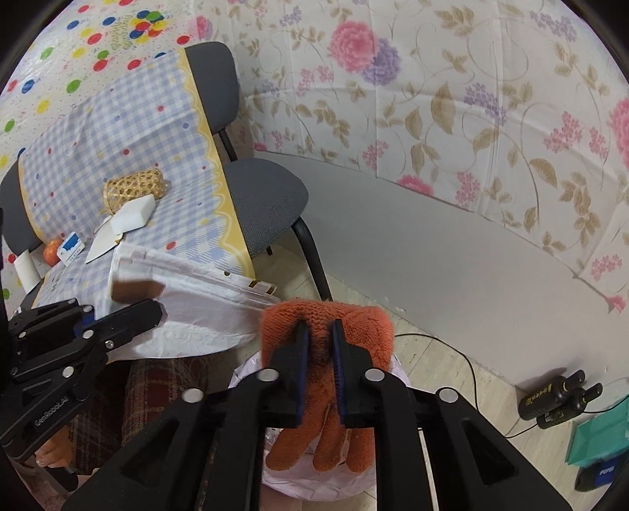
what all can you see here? a glove held in a gripper, a lined bin, chairs with a checked cloth over them, a small woven basket, some small white items, a floral sheet and a few things on the floor.
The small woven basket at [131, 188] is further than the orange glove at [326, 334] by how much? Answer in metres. 0.250 metres farther.
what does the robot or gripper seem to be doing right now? it seems to be holding a glove over a lined bin, maybe to drop it in.
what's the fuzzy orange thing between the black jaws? a knit glove
